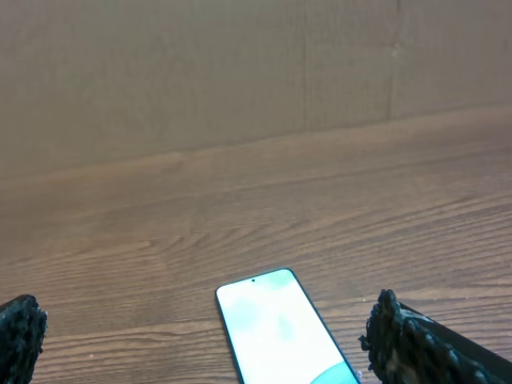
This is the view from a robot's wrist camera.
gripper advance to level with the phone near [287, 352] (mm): 105
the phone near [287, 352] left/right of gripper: right
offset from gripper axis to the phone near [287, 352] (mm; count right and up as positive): (56, -144)
